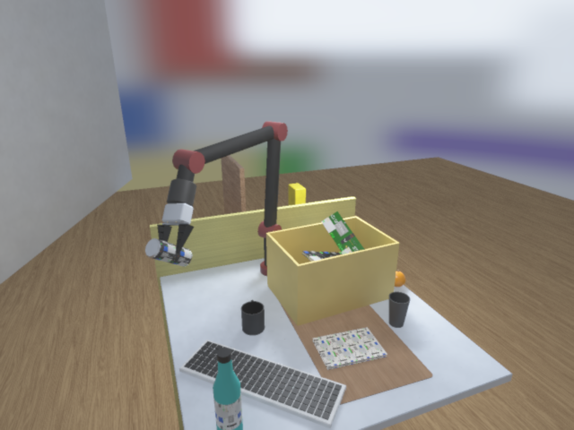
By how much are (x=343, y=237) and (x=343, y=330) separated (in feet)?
0.992

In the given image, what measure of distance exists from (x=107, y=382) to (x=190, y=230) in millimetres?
1552

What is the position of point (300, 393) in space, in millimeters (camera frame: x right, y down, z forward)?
(35, 450, 980)

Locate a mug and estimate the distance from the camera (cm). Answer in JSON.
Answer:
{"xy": [253, 322], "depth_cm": 119.5}

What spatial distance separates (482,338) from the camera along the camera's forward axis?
97.70 inches

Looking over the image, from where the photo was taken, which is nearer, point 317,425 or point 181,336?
point 317,425

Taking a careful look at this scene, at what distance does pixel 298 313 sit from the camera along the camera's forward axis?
4.053ft

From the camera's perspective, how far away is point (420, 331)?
1.233 meters

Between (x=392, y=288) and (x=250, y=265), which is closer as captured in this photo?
(x=392, y=288)

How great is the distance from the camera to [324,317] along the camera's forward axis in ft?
4.230

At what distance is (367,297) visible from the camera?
1.342 meters

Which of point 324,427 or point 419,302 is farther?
point 419,302

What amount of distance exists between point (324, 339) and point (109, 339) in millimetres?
1834

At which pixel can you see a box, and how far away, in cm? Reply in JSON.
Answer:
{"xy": [342, 234], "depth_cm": 133.9}

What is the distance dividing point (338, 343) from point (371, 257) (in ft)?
0.984

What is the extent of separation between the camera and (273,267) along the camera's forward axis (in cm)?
137.2

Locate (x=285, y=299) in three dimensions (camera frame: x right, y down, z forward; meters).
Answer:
(-0.005, 0.286, 1.314)

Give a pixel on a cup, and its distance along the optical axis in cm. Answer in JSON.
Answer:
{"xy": [397, 308], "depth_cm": 121.1}

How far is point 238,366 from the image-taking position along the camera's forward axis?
1065 millimetres

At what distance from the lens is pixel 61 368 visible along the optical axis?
2.244 m

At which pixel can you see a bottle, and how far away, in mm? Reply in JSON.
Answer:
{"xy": [227, 394], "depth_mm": 824}
